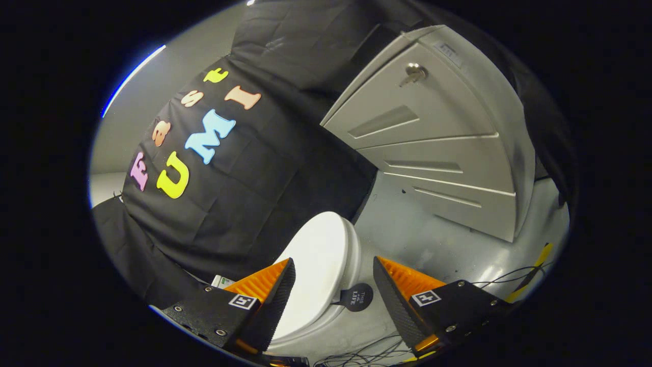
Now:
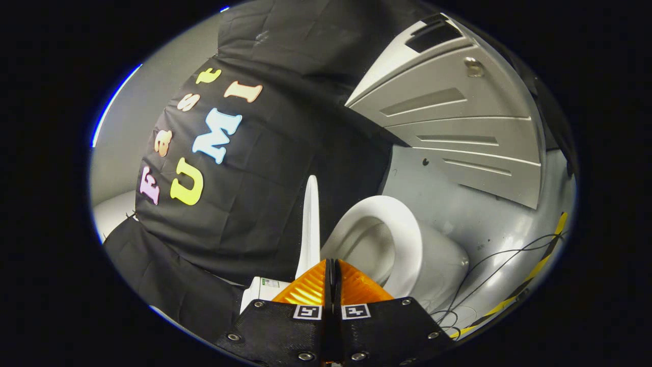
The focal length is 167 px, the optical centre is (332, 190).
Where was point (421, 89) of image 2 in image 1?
[377, 110]
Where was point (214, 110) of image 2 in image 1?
[212, 111]
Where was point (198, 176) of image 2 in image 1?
[185, 172]
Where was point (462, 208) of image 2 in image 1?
[433, 238]
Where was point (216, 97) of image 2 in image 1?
[217, 99]
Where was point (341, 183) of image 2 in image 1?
[319, 202]
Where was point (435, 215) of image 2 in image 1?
[406, 243]
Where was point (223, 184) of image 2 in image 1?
[206, 184]
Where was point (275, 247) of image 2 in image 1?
[245, 253]
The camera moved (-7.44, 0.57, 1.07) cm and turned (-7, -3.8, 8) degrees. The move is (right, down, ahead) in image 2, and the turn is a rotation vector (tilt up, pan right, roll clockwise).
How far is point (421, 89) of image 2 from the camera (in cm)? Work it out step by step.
Match in image 1: (377, 110)
Lens distortion: too large to triangulate
Depth by eye ≈ 17.7 cm
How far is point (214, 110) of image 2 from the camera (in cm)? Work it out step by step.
Match in image 1: (212, 111)
Lens distortion: too large to triangulate
Depth by eye ≈ 81.4 cm
